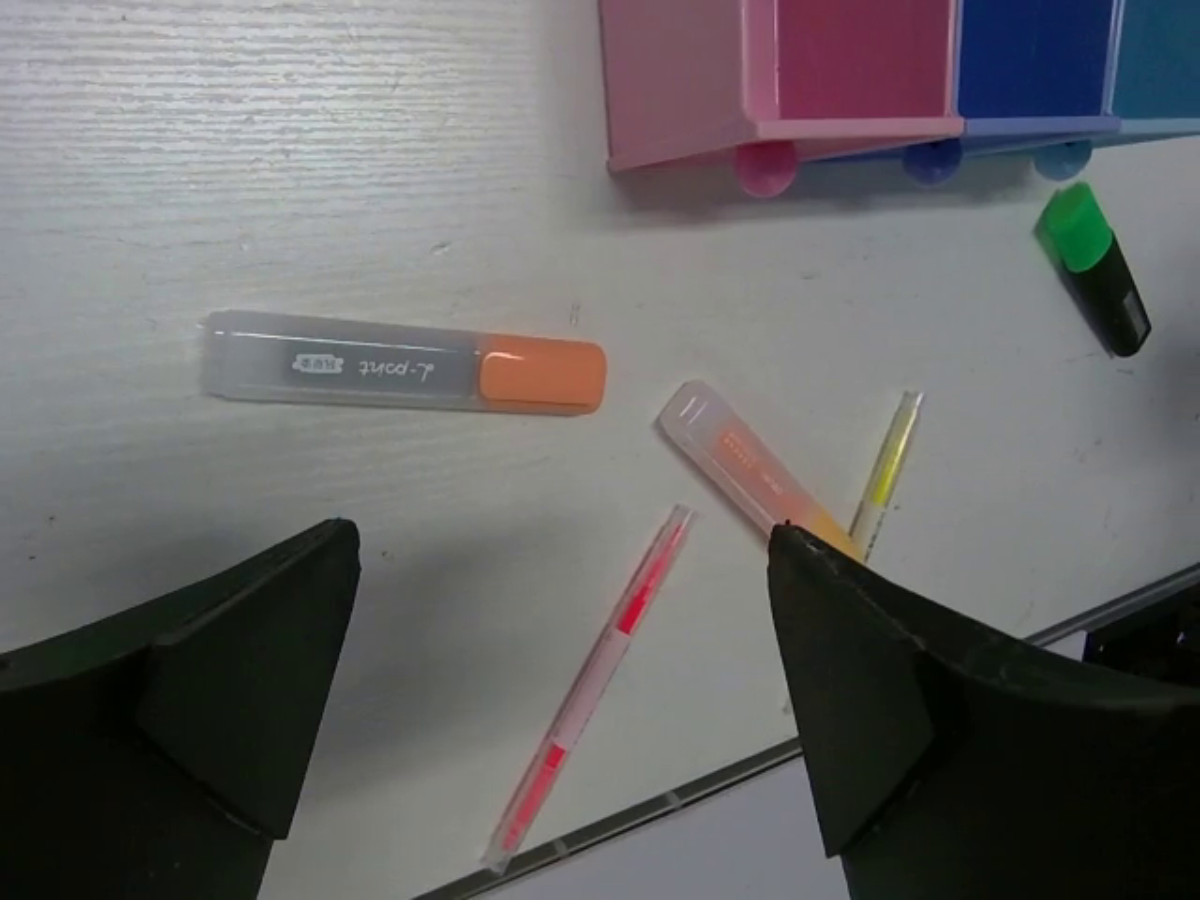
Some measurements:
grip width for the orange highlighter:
24 millimeters
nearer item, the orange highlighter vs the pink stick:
the orange highlighter
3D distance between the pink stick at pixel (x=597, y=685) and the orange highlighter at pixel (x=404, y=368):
142 millimeters
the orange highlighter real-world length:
117 millimeters
